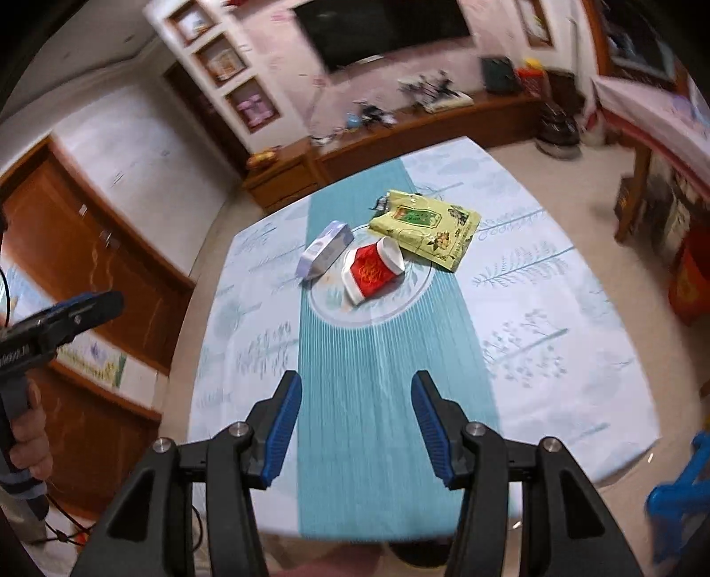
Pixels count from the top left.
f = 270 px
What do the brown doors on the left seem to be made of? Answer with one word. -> Wood
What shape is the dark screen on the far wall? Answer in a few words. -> A flat, wide rectangle
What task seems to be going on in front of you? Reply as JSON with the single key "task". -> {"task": "picking up or tidying items on a table"}
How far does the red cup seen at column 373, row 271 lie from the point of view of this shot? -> 35.0 centimetres
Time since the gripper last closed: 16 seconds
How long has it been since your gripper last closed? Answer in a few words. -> 16 seconds
